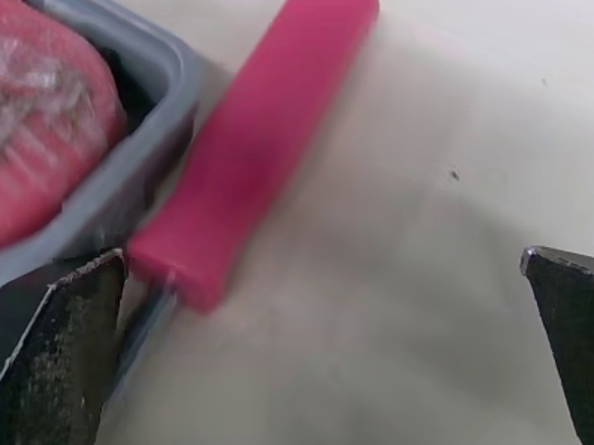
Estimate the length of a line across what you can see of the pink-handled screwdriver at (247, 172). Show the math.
Physical size ≈ 2.0 cm
Edge pixels: (193, 142), (279, 191)
Size in pixels = √((279 - 193)² + (191 - 142)²) = 99 px
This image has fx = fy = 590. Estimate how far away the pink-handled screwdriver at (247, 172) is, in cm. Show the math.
Distance = focal length × physical size / size in pixels = 590 × 2.0 / 99 = 11.9 cm
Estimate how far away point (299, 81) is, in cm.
12.9
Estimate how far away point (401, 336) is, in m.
0.12
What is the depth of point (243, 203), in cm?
11.3
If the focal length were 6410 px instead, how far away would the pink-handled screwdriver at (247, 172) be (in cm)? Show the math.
Distance = focal length × physical size / size in pixels = 6410 × 2.0 / 99 = 129.5 cm
